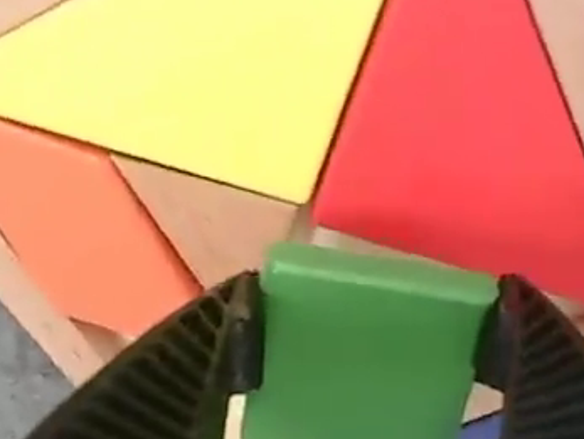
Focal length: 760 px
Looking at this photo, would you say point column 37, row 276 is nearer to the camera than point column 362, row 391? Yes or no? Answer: no
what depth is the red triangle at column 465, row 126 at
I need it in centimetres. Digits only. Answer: 13.5
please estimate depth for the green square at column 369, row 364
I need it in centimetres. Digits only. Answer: 12.6
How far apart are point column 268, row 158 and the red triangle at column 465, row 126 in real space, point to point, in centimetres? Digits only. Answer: 3.6
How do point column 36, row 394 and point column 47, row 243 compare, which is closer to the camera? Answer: point column 47, row 243
